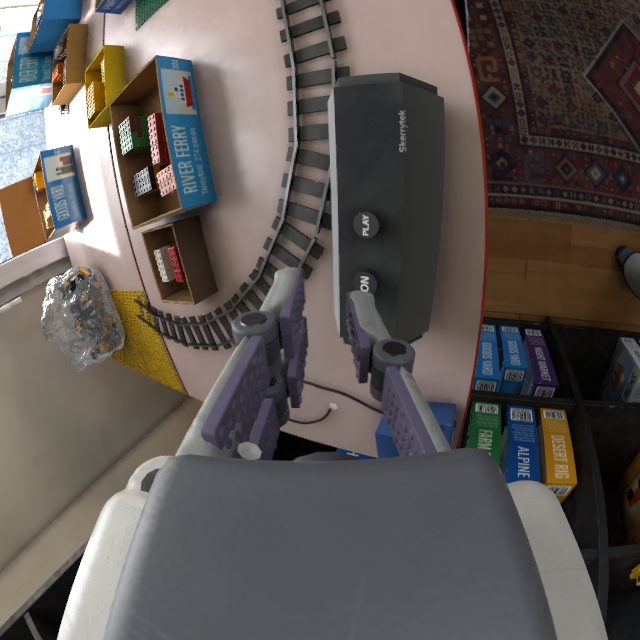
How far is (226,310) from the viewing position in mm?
404

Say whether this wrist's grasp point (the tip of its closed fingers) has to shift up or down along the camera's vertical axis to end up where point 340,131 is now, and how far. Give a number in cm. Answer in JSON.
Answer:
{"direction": "up", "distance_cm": 12.2}

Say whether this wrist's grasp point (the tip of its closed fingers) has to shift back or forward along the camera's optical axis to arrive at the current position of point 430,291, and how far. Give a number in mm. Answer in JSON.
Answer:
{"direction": "forward", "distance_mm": 83}

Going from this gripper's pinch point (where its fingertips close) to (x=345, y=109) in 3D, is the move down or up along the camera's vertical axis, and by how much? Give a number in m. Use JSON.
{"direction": "up", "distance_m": 0.134}

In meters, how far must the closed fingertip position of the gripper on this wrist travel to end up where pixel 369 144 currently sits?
0.115

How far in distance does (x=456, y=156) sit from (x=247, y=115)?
0.701ft

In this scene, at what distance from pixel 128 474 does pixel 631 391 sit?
177.5cm

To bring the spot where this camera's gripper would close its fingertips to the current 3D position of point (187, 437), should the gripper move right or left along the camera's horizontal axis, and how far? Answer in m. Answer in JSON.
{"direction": "left", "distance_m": 0.032}

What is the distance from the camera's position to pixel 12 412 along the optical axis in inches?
21.33

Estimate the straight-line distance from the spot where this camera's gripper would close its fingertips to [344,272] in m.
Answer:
0.083

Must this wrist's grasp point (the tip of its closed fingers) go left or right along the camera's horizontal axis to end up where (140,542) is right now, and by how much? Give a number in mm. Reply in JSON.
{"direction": "left", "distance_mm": 16}

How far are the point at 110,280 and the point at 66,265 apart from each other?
1.306 feet

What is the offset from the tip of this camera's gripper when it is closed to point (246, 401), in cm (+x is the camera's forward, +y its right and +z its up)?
(-6.0, -2.2, -1.8)

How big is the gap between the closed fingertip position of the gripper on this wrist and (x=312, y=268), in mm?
183

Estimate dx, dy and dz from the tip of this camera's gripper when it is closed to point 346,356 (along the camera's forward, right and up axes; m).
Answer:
(0.208, 0.028, -0.040)

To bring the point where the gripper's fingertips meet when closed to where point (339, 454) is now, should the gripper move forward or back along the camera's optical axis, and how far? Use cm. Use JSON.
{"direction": "back", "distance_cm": 10.7}

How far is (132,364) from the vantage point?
2.371ft

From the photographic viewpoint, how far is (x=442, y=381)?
0.970ft

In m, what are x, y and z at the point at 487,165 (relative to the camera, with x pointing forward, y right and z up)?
(0.703, 0.508, 0.469)

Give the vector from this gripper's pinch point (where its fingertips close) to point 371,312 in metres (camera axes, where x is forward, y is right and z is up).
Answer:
(-0.010, 0.019, 0.006)
